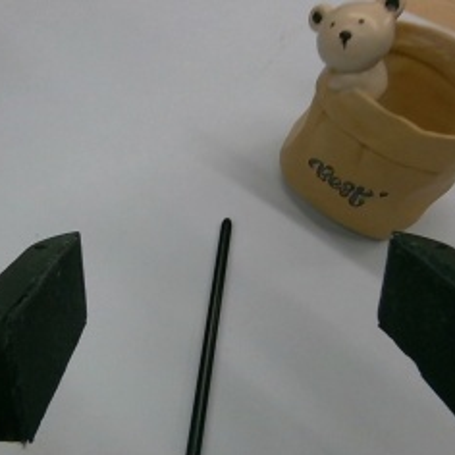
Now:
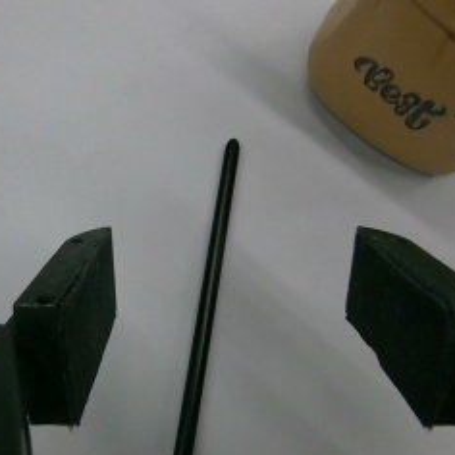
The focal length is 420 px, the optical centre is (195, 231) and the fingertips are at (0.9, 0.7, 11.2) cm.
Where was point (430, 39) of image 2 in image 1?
[352, 148]
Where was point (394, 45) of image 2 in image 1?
[331, 151]
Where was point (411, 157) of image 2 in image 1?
[360, 226]
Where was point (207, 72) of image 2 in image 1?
[206, 170]
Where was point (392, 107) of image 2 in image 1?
[337, 191]
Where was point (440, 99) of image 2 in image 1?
[367, 185]
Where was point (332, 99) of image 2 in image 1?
[299, 187]
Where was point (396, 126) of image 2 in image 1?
[343, 204]
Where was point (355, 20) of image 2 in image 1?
[305, 134]
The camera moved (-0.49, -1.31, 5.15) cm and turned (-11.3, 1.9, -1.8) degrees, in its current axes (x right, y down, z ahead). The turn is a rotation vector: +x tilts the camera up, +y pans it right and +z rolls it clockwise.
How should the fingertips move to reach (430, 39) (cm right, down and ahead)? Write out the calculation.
Same point in image 1: (352, 148)
Lens distortion: small
With the camera's turn undone = (352, 148) rotated by (11.3, -1.9, 1.8) degrees = (349, 64)
Shift in x = 349 - 430 = -81 px
Pixels from centre = 349 - 195 = 154 px
Depth = (focal length * move right - pixels from centre * move ahead) / shift = (420 * (-0.49) - 154 * 5.15) / (-81) = (-205.8 - 793.1) / (-81) = -998.9 / (-81) = 12.3 cm
Right of the camera = (x - centre x) * depth / focal length = (430 - 195) * 12.3 / 420 = 6.9 cm
Down from the camera = (y - centre y) * depth / focal length = (39 - 231) * 12.3 / 420 = -5.6 cm
From the fingertips = (right, down, depth) - fingertips = (6.9, -5.6, 12.3) - (0.9, 0.7, 11.2) = (6.0, -6.3, 1.1) cm
Is that point where the fingertips would close? no
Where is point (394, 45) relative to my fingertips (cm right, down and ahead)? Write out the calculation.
Same point in image 1: (331, 151)
Lens distortion: small
With the camera's turn undone = (331, 151) rotated by (11.3, -1.9, 1.8) degrees = (327, 66)
Shift in x = 327 - 394 = -67 px
Pixels from centre = 327 - 195 = 132 px
Depth = (focal length * move right - pixels from centre * move ahead) / shift = (420 * (-0.49) - 132 * 5.15) / (-67) = (-205.8 - 679.8) / (-67) = -885.6 / (-67) = 13.2 cm
Right of the camera = (x - centre x) * depth / focal length = (394 - 195) * 13.2 / 420 = 6.3 cm
Down from the camera = (y - centre y) * depth / focal length = (45 - 231) * 13.2 / 420 = -5.8 cm
From the fingertips = (right, down, depth) - fingertips = (6.3, -5.8, 13.2) - (0.9, 0.7, 11.2) = (5.4, -6.5, 2.0) cm
Is that point where the fingertips would close? no
